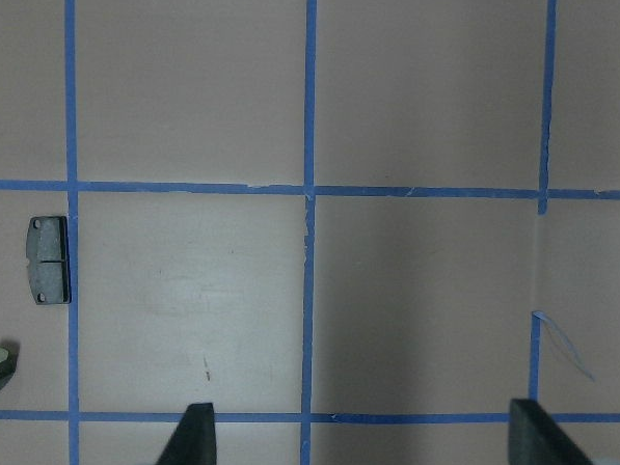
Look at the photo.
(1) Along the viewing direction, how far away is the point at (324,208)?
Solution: I'd say 49.4 cm.
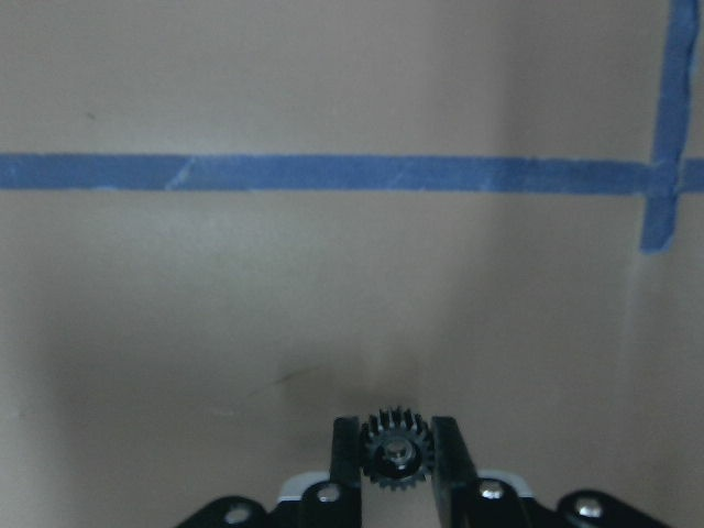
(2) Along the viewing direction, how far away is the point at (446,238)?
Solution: I'd say 16.4 cm.
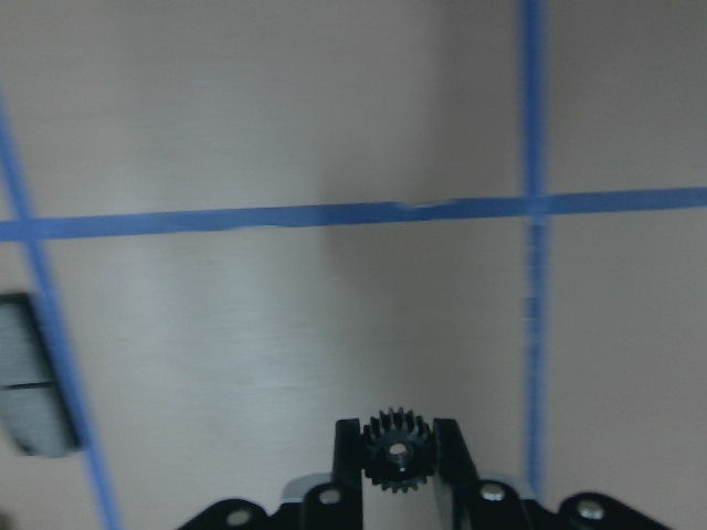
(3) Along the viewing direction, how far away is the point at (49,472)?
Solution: I'd say 27.8 cm.
